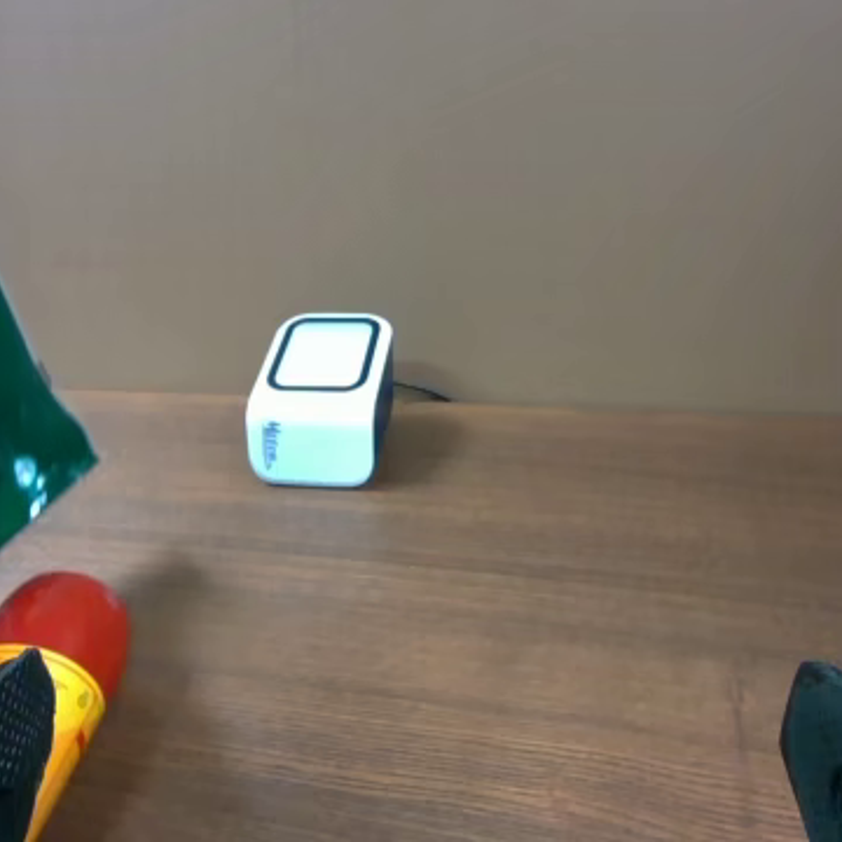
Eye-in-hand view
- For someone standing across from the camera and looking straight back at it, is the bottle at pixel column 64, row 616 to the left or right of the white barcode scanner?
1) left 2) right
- 2
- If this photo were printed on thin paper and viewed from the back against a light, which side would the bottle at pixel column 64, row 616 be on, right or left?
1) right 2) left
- 1
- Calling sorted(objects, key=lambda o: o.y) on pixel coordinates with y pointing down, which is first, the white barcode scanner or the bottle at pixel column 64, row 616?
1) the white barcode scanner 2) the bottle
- 1
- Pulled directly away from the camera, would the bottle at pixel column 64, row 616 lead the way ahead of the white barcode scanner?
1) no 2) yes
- 1
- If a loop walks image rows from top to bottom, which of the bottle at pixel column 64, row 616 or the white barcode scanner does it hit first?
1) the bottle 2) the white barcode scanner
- 2
